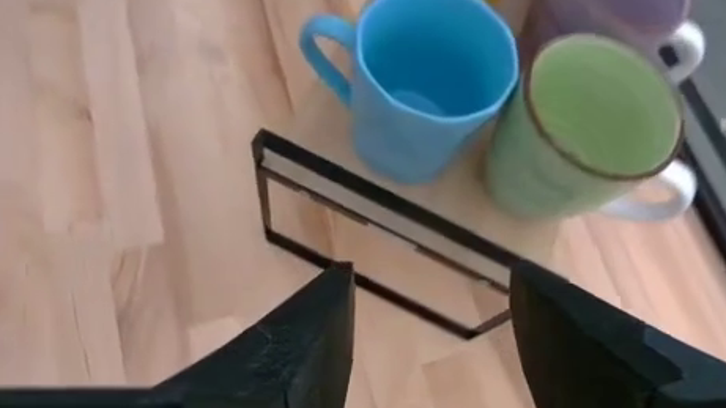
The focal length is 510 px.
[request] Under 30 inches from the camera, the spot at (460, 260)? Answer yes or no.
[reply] yes
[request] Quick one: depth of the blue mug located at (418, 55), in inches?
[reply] Around 12.2 inches.
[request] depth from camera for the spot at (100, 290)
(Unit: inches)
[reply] Its depth is about 17.1 inches.
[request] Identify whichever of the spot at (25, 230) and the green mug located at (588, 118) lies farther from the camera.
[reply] The spot at (25, 230) sits farther back.
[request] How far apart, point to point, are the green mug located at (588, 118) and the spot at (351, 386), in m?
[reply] 0.282 meters
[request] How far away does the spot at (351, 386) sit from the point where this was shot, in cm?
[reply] Approximately 43.0 centimeters.
